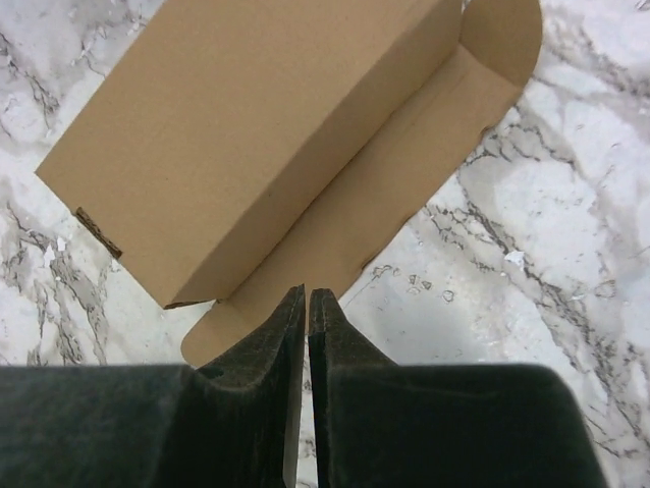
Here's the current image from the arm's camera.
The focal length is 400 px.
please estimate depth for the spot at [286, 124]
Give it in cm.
That's 15.7 centimeters.
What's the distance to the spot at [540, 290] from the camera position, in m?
Roughly 0.193 meters from the viewpoint.
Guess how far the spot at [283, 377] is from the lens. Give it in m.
It's 0.077 meters away.
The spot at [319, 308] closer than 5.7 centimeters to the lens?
no
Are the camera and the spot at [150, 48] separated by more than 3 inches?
yes
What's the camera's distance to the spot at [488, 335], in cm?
It's roughly 19.6 centimeters from the lens.
